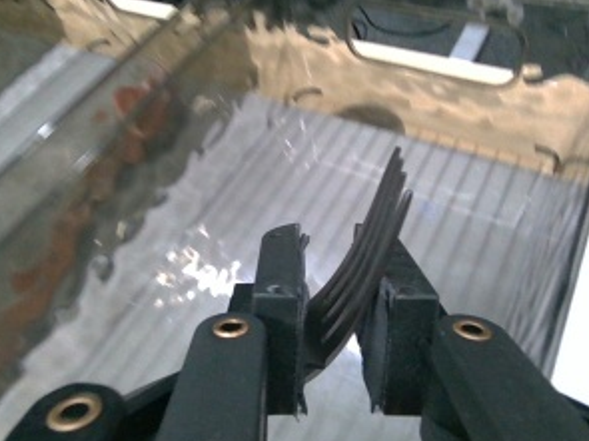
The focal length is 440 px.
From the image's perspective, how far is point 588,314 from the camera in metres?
0.17

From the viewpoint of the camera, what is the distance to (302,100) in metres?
0.26

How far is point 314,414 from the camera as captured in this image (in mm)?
163

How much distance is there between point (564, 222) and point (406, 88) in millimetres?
121

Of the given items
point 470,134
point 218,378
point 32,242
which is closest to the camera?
point 218,378

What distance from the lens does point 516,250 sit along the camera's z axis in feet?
0.64

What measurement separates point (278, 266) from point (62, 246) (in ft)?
0.36

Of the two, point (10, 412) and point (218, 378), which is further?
point (10, 412)

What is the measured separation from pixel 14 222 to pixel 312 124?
0.16 metres

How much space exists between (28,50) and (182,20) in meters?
0.16

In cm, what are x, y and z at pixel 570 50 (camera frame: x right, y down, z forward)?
(10.9, -6.8, 17.5)

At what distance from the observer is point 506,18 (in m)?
0.18

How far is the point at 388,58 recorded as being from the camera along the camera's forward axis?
0.757 ft

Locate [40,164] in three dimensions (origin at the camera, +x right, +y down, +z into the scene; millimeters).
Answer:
(-97, -21, 163)

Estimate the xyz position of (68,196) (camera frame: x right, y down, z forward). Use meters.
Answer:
(-0.080, -0.008, 0.151)

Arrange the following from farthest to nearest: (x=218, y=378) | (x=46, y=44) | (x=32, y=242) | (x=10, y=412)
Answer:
(x=46, y=44)
(x=10, y=412)
(x=32, y=242)
(x=218, y=378)

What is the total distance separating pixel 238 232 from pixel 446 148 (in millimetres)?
117

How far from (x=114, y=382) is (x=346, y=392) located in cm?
9.7

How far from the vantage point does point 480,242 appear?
198 millimetres

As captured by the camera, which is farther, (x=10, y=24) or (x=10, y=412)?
(x=10, y=24)

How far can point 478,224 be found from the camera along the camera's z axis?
0.20m

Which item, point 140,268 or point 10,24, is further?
point 10,24

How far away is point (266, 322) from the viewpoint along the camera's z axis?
0.241ft
